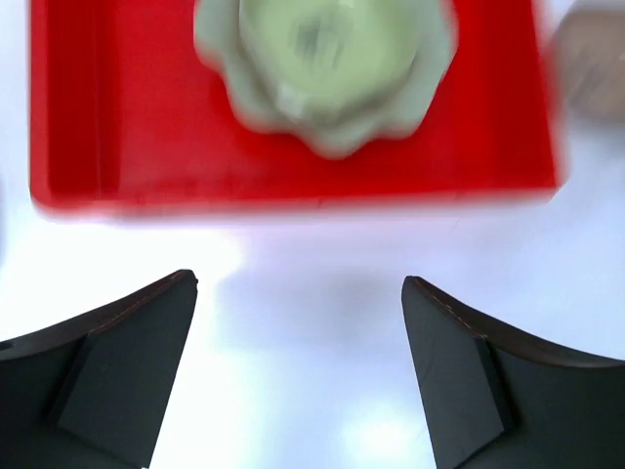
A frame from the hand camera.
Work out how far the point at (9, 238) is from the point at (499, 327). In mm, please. Looks like 386 mm.
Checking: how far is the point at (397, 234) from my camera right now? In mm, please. Estimated at 386 mm.
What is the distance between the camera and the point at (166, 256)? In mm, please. I'd estimate 347 mm.
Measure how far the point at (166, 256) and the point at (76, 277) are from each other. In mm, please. Roughly 78 mm.
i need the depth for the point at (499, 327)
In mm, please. Somewhere near 91 mm.
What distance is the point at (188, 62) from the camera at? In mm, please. The camera is 363 mm from the point at (188, 62).
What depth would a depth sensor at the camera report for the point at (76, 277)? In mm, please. Close to 333 mm.
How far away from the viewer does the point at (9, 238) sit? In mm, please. The depth is 326 mm.
